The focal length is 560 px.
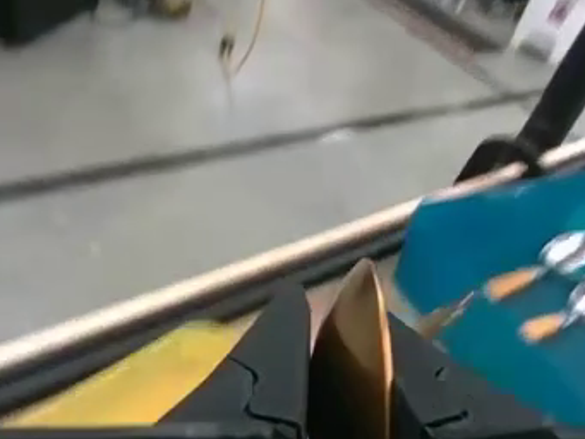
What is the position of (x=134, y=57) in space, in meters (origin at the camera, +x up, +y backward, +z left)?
(0.681, -2.299, 0.664)

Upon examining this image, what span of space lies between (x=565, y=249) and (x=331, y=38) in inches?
107.03

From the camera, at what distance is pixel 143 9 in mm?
2661

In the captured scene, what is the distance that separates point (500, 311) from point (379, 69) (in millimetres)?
2690

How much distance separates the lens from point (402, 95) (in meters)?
2.725

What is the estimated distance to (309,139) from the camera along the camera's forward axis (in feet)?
7.208

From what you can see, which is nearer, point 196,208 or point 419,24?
point 196,208

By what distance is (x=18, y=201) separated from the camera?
153.0cm

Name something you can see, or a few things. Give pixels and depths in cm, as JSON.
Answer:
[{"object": "thin all-gold spoon", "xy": [357, 367], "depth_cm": 7.9}]

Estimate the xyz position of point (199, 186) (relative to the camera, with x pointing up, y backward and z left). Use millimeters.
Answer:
(110, -1801, 303)

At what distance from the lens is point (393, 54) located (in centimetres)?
307.1

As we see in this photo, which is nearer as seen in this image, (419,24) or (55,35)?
(55,35)

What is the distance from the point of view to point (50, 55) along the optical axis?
2131 millimetres

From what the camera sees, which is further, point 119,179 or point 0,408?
point 119,179

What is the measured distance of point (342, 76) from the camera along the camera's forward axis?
270.5 centimetres

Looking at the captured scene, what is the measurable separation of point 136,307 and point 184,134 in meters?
1.728

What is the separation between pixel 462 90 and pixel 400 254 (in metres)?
2.772

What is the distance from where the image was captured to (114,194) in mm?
1655
